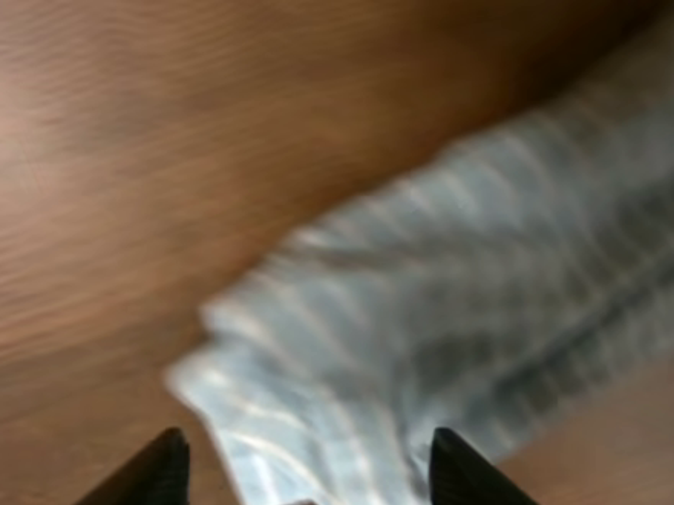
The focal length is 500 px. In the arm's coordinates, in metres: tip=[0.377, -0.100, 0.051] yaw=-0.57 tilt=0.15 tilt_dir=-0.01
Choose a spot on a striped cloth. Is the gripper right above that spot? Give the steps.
Striped cloth: pixel (585, 242)
Going straight down, the gripper lands at: (285, 312)
Gap right in the picture ≈ 0.097 m
Gap up in the picture ≈ 0.019 m
Picture right, in the arm's axes = (cos(yaw), sin(yaw)) = (cos(-0.57), sin(-0.57)) = (0.842, -0.540)
Picture up, in the arm's axes = (-sin(yaw), cos(yaw)) = (0.540, 0.842)
Move = gap right × picture right + gap up × picture up = 0.097 × (0.842, -0.540) + 0.019 × (0.540, 0.842) = (0.092, -0.036) m
New position = tip + move = (0.377, -0.100) + (0.092, -0.036) = (0.469, -0.136) m
Distance to move = √(0.092² + (-0.036)²) = 0.099 m
Lined up (within 0.02 m)? 0.099 ≥ 0.02, so no
